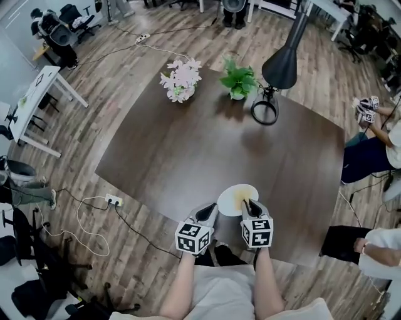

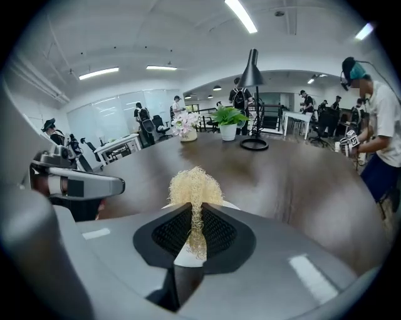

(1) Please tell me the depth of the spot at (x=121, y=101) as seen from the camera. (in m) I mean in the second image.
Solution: ~2.65 metres
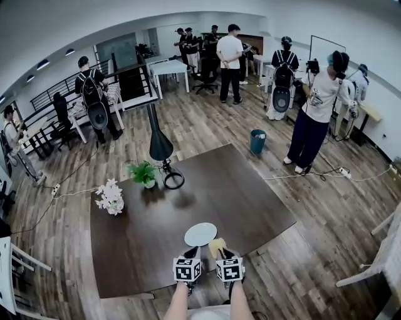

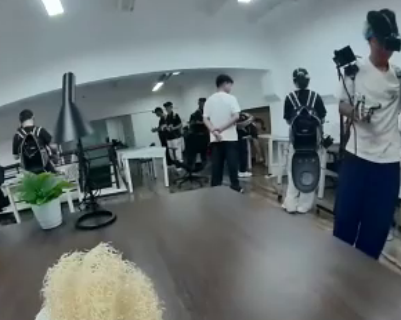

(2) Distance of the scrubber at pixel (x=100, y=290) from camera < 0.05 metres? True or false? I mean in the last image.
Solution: false
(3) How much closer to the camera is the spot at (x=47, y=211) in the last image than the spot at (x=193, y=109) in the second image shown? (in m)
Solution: 4.16 metres
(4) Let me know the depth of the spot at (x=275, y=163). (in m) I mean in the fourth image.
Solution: ~4.03 metres
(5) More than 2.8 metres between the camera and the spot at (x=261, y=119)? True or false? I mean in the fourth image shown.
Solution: true
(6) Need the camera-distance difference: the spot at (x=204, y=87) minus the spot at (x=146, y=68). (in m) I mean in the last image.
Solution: ~1.14 metres
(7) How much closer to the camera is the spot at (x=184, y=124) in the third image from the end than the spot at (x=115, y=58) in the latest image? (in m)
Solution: 2.78 metres
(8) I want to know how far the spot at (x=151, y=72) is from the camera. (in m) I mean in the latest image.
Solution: ~3.61 metres
